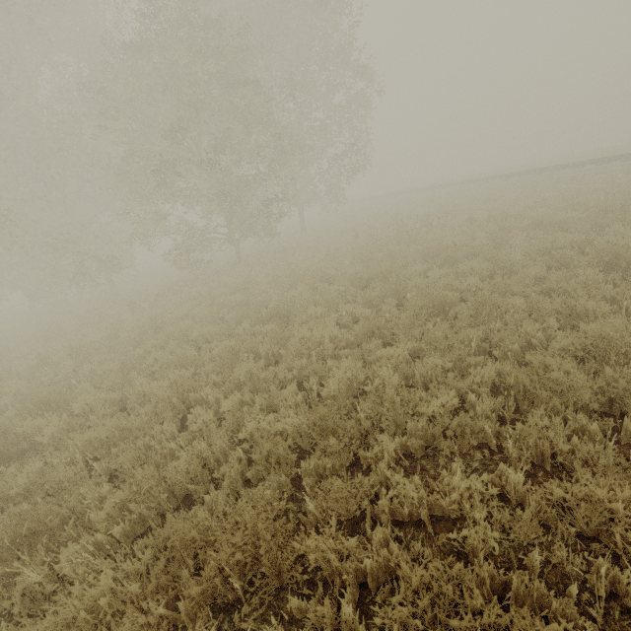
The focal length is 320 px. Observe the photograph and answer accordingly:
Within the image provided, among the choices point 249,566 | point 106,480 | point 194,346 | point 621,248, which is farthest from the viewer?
point 194,346

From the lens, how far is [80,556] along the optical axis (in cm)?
348

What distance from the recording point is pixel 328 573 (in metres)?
2.88

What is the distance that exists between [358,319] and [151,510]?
5.73 meters

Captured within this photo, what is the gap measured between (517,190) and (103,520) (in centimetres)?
2285

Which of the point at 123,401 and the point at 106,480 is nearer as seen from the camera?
the point at 106,480

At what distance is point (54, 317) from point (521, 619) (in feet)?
67.9

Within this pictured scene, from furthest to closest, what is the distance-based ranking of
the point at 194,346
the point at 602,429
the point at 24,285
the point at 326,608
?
the point at 24,285 > the point at 194,346 > the point at 602,429 > the point at 326,608

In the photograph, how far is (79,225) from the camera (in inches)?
786

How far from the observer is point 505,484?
3211 mm

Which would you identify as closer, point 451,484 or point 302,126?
point 451,484

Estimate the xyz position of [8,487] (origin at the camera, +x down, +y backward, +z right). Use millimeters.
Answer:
(2503, -4590, -4468)

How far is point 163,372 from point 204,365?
1.00 metres

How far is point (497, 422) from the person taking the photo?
409 cm

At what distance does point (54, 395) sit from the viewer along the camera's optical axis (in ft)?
23.1

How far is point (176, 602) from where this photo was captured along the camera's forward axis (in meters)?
2.70

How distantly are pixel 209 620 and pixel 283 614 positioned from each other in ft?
2.24

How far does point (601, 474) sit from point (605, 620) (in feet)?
3.73

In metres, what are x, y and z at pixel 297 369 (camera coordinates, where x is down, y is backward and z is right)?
(1.04, -6.11, -0.35)

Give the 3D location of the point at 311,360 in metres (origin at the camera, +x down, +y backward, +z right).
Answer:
(0.92, -6.50, -0.09)

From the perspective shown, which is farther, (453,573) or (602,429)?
(602,429)

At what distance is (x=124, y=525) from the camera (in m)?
4.04

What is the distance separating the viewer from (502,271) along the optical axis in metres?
8.09
